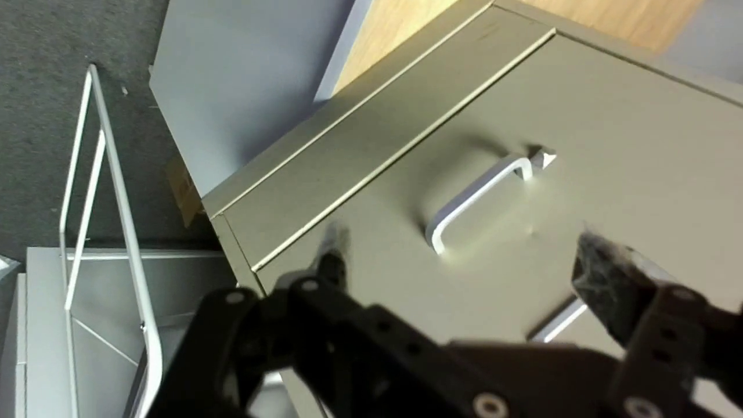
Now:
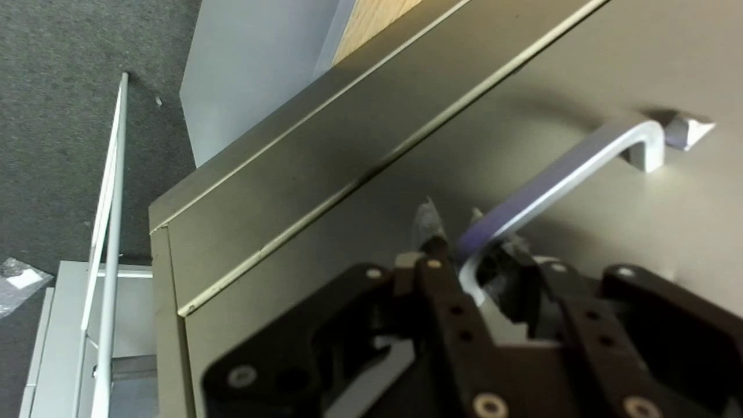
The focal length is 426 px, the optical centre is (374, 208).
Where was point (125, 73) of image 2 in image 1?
[92, 64]
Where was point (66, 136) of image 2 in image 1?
[31, 125]
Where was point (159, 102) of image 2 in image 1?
[125, 91]
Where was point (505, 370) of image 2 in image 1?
on the gripper
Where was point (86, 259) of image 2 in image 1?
[55, 244]
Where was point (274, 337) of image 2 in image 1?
on the gripper
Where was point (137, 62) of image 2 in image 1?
[103, 53]
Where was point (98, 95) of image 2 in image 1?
[64, 85]
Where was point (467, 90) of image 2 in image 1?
[426, 124]
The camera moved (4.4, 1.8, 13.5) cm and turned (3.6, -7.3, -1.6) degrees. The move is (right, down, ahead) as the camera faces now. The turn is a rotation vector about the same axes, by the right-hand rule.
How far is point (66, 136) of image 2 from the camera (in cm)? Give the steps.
In image 1: (31, 125)
Lens distortion: small
Without the rotation = (31, 125) rotated by (-3.6, 7.3, 1.6) degrees = (117, 150)
Disparity in x = 117 - 66 = 51 px
Pixels from centre = 117 - 374 = -257 px
Depth = (focal length · move right - pixels from centre · move ahead) / disparity = (426 · 4.4 - (-257) · 13.5) / 51 = (1874.4 - (-3469.5)) / 51 = 5343.9 / 51 = 104.8 cm
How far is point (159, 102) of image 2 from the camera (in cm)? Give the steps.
In image 1: (125, 91)
Lens distortion: small
Without the rotation = (125, 91) rotated by (-3.6, 7.3, 1.6) degrees = (199, 120)
Disparity in x = 199 - 159 = 40 px
Pixels from centre = 199 - 374 = -175 px
Depth = (focal length · move right - pixels from centre · move ahead) / disparity = (426 · 4.4 - (-175) · 13.5) / 40 = (1874.4 - (-2362.5)) / 40 = 4236.9 / 40 = 105.9 cm
